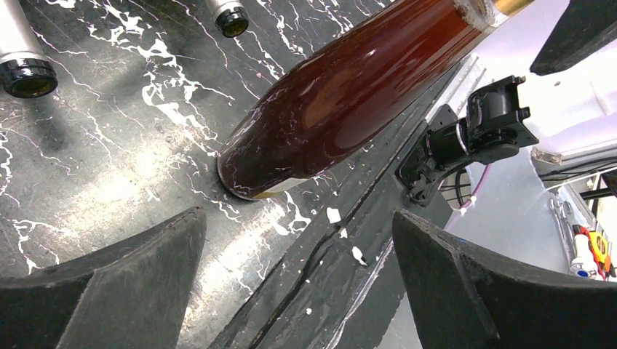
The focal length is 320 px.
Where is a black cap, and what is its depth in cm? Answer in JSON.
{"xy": [28, 79], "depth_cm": 18.4}
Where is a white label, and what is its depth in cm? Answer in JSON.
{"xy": [292, 182], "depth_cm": 24.5}
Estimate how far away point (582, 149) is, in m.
0.626
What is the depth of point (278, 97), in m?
0.203
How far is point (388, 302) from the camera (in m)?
0.380
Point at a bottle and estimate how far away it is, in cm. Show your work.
Pixel: (345, 91)
Endpoints: (333, 41), (396, 115)
Span in the image = √((396 - 333)² + (115 - 41)²) = 97 px
Real span ≈ 5.4 cm
Distance = focal length · real span / span in the image = 320 · 5.4 / 97 = 17.8 cm
